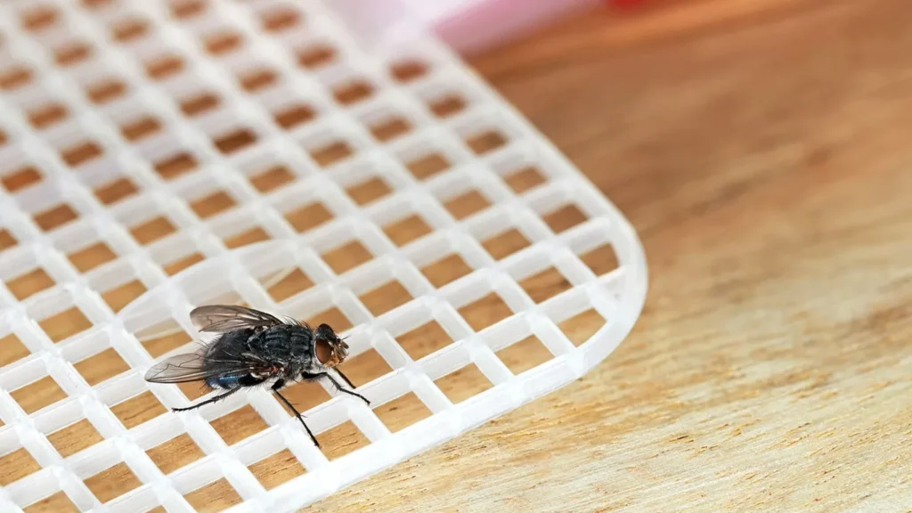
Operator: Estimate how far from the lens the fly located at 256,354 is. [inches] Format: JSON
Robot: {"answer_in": 3.6}
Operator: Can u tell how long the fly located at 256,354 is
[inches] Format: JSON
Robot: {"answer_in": 0.4}
